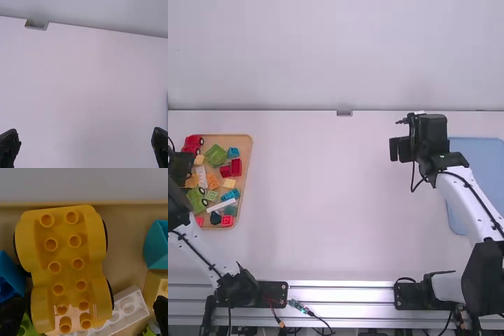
| shift to point the gripper at the blue block at (6, 273) (inches) | 2.1 left, 0.9 up |
| Fingers up or down in cam image for the white block at (136, 308) | down |
| the pale-yellow block at (158, 282) from gripper fingertips (inches) | 2.7 |
| the white block at (136, 308) left/right of gripper | right |
| distance from camera to the white block at (136, 308) (inches) | 5.1 |
